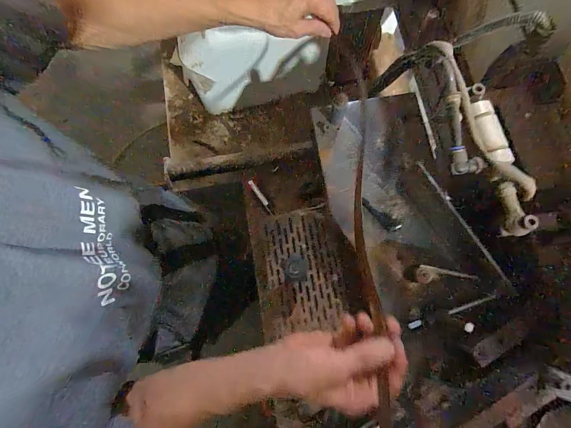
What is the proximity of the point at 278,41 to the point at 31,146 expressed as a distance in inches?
21.04

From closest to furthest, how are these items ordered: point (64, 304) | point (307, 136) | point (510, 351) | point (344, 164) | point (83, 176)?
point (64, 304) < point (83, 176) < point (510, 351) < point (344, 164) < point (307, 136)

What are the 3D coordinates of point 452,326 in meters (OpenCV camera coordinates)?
(0.231, 0.156, 0.388)

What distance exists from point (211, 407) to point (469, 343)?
0.33 metres

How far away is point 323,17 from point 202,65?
0.37m

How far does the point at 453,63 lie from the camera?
14.18 inches

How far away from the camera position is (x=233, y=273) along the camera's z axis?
0.49 meters

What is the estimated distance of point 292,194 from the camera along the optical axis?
765 mm

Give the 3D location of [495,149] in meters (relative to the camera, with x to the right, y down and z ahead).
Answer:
(0.243, -0.074, 0.325)

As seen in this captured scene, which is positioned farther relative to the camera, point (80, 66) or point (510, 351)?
point (80, 66)

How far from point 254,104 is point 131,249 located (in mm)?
622

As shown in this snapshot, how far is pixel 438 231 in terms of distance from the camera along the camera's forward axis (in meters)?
0.42

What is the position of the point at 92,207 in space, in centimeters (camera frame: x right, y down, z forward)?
(-19.3, -0.6, 28.1)

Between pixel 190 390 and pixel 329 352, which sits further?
pixel 190 390

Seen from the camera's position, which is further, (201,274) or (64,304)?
(201,274)

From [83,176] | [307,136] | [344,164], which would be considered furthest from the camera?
[307,136]

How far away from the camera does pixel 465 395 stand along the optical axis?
1.181ft

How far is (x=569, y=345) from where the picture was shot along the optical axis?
1.045ft

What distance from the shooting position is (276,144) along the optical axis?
0.81 metres

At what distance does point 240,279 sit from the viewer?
1.614 ft

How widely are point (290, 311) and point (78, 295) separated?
0.32 meters

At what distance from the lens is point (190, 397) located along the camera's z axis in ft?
1.04

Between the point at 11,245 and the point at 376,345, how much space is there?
316 millimetres
